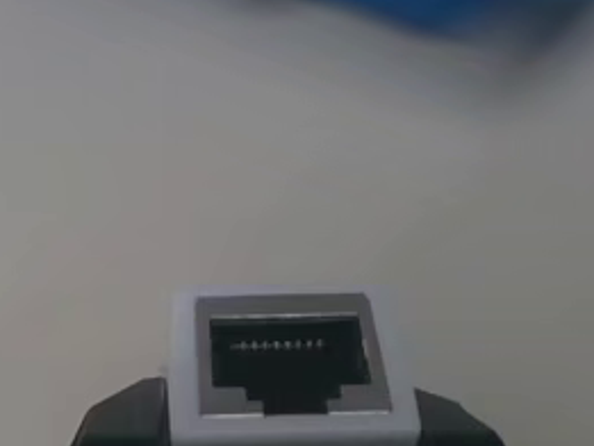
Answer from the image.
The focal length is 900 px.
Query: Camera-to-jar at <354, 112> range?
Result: jar not visible
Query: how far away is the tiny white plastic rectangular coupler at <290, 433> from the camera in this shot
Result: 2.9 inches
